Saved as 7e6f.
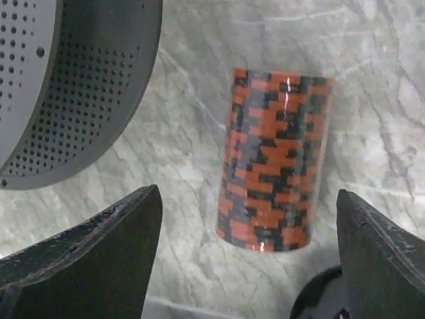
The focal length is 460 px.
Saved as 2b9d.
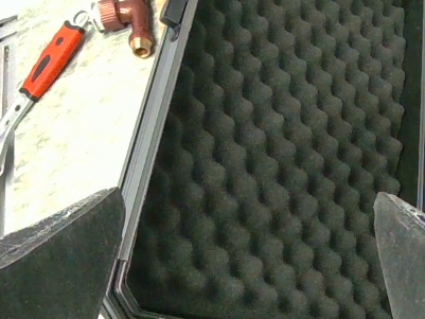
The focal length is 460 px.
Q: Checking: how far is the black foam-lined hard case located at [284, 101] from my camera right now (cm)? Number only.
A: 29.4
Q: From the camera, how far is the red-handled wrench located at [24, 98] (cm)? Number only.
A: 59.2
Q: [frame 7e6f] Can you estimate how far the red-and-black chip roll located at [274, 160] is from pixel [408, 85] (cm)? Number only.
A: 6.4
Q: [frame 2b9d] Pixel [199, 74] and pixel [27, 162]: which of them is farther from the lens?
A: pixel [27, 162]
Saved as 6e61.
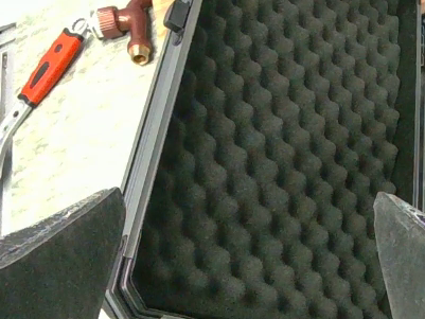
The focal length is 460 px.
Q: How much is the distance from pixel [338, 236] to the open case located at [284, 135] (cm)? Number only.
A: 7.8
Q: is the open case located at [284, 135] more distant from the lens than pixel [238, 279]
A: Yes
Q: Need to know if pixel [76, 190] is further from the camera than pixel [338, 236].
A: Yes
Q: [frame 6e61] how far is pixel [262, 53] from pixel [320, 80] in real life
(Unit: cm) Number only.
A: 5.4
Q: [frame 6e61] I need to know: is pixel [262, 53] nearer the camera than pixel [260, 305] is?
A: No
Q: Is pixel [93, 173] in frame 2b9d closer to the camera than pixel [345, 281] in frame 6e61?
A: No
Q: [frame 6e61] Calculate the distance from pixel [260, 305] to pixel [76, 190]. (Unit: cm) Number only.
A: 32.1
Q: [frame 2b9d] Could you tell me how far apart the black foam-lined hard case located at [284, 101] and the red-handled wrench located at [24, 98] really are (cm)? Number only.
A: 40.8
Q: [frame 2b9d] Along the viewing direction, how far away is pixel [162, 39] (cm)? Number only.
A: 27.0
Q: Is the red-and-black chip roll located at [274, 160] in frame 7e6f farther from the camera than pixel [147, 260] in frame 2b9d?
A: No
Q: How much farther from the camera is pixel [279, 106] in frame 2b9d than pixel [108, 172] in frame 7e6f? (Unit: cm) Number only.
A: 5.0
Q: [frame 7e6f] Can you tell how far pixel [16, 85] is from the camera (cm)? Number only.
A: 16.8
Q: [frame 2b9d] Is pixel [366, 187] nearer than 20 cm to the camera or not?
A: No
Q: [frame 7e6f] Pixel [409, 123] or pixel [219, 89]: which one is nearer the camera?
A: pixel [409, 123]
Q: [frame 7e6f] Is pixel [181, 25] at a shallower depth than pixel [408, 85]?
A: No
